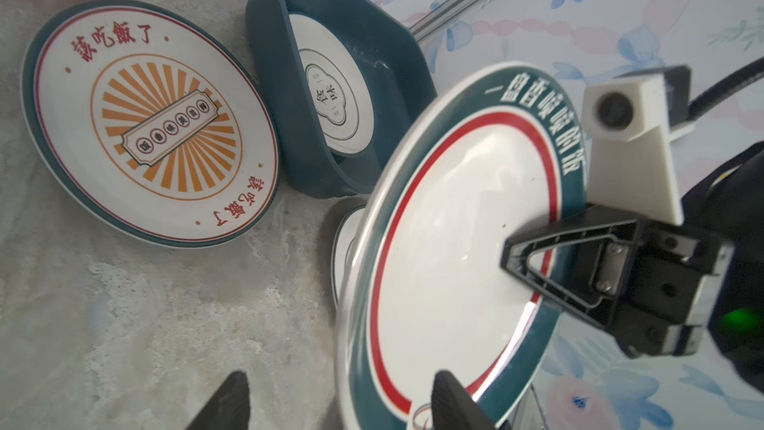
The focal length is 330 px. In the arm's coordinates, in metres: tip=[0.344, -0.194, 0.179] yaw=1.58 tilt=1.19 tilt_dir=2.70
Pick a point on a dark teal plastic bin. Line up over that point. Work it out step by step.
Dark teal plastic bin: pixel (288, 47)
Spot straight below the gripper: (135, 391)
Error right in the image ≈ 0.032 m
Error up in the image ≈ 0.252 m
Image right, in the arm's axes = (cos(yaw), sin(yaw)) = (cos(1.58), sin(1.58)) = (-0.009, 1.000)
Image up, in the arm's axes = (-sin(yaw), cos(yaw)) = (-1.000, -0.009)
Move = error right * image right + error up * image up = 0.032 * (-0.009, 1.000) + 0.252 * (-1.000, -0.009) = (-0.252, 0.030) m
Target = tip + move = (0.344, -0.194) + (-0.252, 0.030) = (0.092, -0.164) m
Distance to move = sqrt((-0.252)^2 + 0.030^2) = 0.254 m
Lined up before moving (within 0.02 m)? 0.254 >= 0.02, so no
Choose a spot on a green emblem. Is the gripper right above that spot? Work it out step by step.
Green emblem: pixel (335, 99)
Spot straight below the gripper: (135, 391)
Error right in the image ≈ 0.140 m
Error up in the image ≈ 0.302 m
Image right, in the arm's axes = (cos(yaw), sin(yaw)) = (cos(1.58), sin(1.58)) = (-0.009, 1.000)
Image up, in the arm's axes = (-sin(yaw), cos(yaw)) = (-1.000, -0.009)
Move = error right * image right + error up * image up = 0.140 * (-0.009, 1.000) + 0.302 * (-1.000, -0.009) = (-0.303, 0.137) m
Target = tip + move = (0.344, -0.194) + (-0.303, 0.137) = (0.041, -0.057) m
Distance to move = sqrt((-0.303)^2 + 0.137^2) = 0.333 m
Lined up (within 0.02 m)? 0.333 >= 0.02, so no
